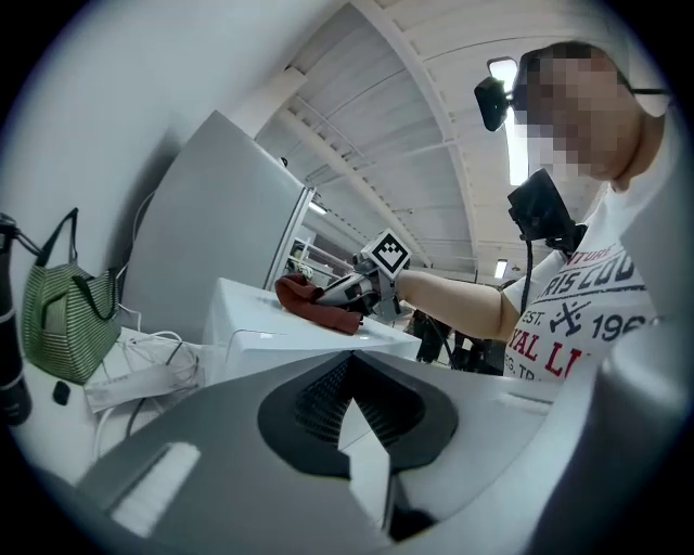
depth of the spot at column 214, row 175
Around 16.0 inches

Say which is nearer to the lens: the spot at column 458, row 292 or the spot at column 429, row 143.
The spot at column 458, row 292

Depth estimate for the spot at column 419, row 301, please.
Around 11.9 inches

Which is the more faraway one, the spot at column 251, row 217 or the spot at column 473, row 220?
The spot at column 473, row 220

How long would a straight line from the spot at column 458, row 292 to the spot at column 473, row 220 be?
Around 112.4 inches

